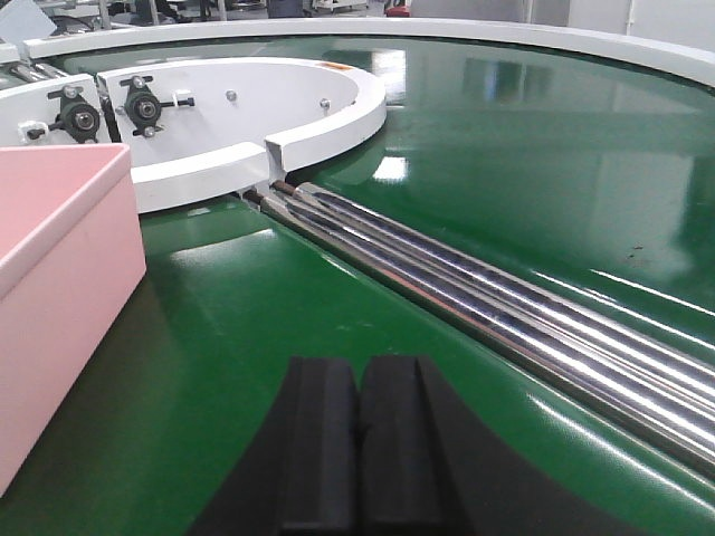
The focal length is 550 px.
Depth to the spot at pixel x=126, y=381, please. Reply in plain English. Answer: From the lens, the spot at pixel x=126, y=381 is about 330 mm away.
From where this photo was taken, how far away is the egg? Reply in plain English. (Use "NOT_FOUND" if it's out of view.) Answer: NOT_FOUND
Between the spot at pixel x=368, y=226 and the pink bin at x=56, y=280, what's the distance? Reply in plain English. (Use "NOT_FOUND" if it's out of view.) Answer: Between the spot at pixel x=368, y=226 and the pink bin at x=56, y=280, the distance is 265 mm.
